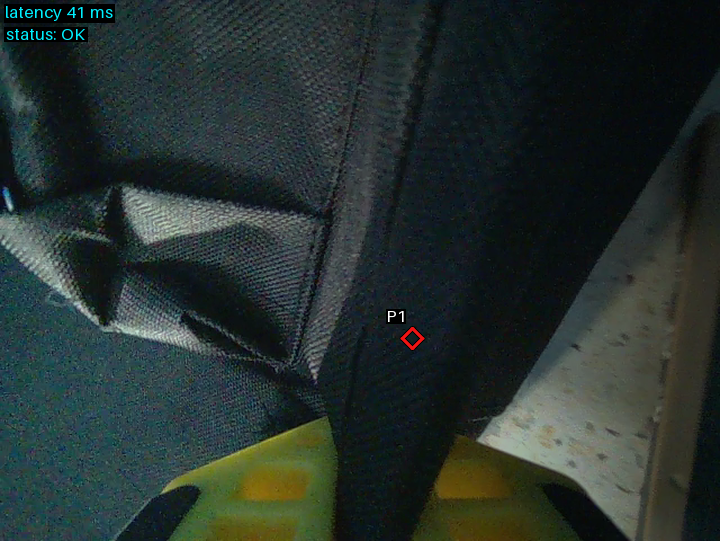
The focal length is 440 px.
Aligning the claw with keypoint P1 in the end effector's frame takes 0.5 cm right and 4.0 cm up.
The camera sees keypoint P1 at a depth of 5.6 cm.
